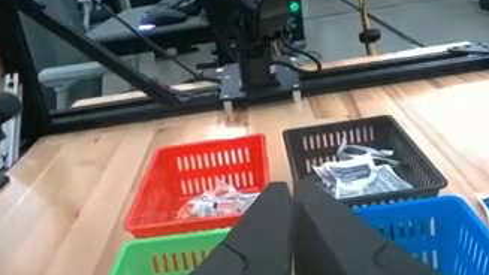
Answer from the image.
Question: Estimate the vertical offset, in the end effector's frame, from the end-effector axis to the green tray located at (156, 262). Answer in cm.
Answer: Down by 15.9 centimeters.

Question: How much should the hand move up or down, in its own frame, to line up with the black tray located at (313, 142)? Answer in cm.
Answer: Down by 14.0 centimeters.

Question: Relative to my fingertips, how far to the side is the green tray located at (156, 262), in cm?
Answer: Left by 7.5 centimeters.

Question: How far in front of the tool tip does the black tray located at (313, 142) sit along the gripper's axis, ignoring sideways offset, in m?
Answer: Approximately 0.353 meters.

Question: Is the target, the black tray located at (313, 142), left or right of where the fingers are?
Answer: Right.

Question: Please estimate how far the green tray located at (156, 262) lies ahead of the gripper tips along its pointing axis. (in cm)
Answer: Approximately 18.7 centimeters.

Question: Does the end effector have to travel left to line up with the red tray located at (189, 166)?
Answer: Yes.

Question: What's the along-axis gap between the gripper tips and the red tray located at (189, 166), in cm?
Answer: Approximately 34.6 centimeters.

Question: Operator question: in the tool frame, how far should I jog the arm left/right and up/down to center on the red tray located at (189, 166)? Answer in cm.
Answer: Left by 7.1 centimeters, then down by 16.4 centimeters.

